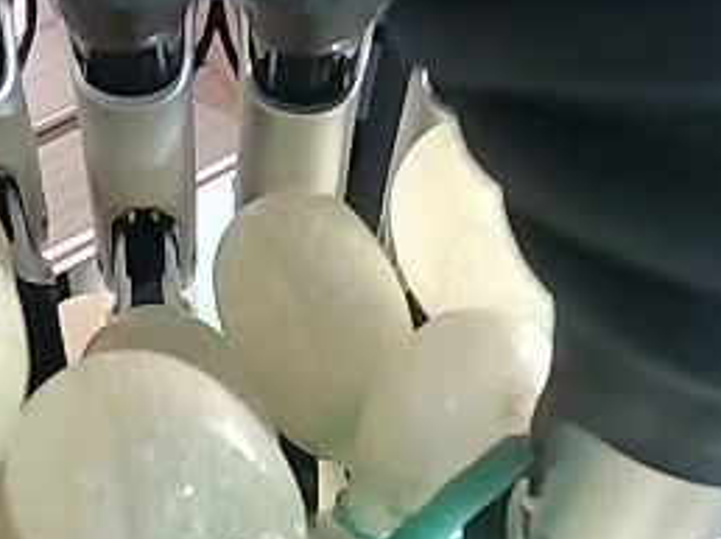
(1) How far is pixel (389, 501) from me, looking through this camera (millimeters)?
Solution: 103
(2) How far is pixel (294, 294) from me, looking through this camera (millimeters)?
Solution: 116
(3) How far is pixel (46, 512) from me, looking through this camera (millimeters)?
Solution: 77
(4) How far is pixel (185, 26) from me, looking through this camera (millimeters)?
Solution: 134
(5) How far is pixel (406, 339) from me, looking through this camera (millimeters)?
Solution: 117
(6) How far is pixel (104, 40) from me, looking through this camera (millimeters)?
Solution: 130
